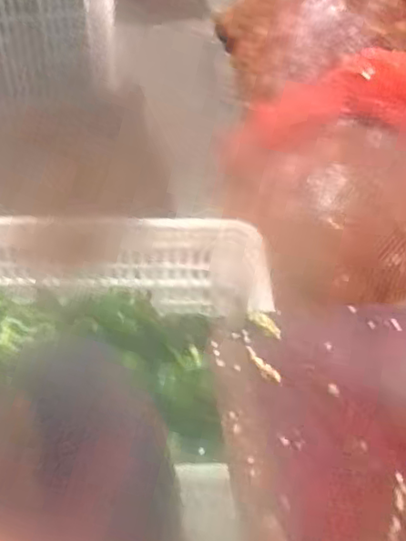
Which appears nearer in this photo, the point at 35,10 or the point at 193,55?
the point at 35,10

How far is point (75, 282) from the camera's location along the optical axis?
833 millimetres

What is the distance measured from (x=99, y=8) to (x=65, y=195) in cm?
36.1

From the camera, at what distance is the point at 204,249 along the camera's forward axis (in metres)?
0.82

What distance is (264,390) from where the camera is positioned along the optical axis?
0.53m

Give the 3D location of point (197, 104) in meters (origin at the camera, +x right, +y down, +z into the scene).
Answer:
(-0.017, -0.463, 1.687)

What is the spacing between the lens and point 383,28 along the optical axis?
1.17 meters

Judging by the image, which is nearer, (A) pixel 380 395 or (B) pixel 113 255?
(A) pixel 380 395

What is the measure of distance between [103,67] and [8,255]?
505 mm

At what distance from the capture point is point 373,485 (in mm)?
472

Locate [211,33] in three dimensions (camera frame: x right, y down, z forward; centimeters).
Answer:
(2.4, -67.4, 172.1)

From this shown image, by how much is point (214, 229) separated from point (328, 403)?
0.34 meters

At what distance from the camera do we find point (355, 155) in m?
1.00

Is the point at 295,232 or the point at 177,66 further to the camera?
the point at 177,66

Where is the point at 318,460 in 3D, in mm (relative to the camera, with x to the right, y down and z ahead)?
(91, 150, 484)

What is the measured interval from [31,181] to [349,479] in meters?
0.94

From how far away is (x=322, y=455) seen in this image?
0.49 metres

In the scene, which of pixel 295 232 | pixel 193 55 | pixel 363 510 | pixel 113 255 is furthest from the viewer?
pixel 193 55

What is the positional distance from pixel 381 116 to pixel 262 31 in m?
0.64

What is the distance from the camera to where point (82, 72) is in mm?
1126

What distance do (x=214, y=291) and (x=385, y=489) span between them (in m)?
0.45

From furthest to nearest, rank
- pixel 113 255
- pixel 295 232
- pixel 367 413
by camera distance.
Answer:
1. pixel 295 232
2. pixel 113 255
3. pixel 367 413

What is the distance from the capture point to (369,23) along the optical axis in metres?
1.19
